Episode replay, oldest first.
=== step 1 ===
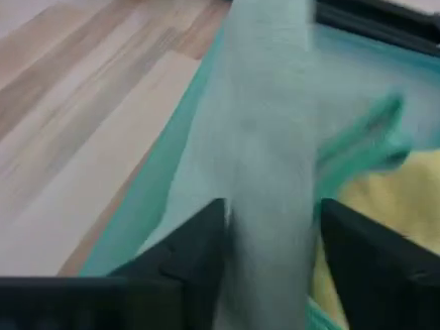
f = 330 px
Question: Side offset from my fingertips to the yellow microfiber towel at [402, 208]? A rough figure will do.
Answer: Right by 8 cm

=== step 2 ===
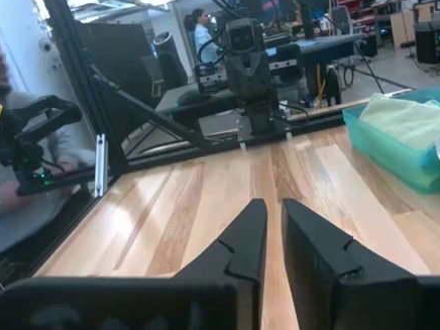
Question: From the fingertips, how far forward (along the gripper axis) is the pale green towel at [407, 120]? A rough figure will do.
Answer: 37 cm

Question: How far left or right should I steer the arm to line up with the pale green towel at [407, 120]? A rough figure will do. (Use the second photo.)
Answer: Right by 23 cm

